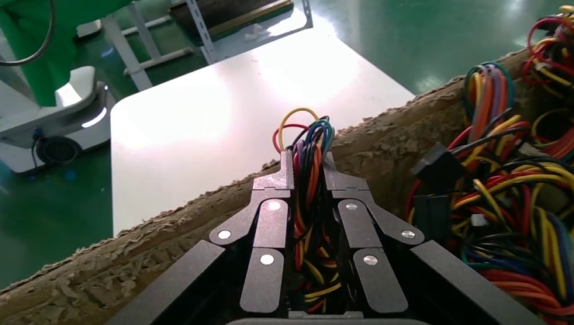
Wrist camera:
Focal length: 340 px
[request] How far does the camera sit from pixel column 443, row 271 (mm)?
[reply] 84 millimeters.
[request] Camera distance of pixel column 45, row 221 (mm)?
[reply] Depth: 1660 millimeters.
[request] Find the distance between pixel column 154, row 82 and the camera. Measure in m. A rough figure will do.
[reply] Close to 2.35 meters.
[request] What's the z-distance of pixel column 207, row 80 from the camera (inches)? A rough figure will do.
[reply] I'd say 33 inches.
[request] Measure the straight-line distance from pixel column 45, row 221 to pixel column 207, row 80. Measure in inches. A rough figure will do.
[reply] About 54 inches.
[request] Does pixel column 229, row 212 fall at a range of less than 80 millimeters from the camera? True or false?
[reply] false
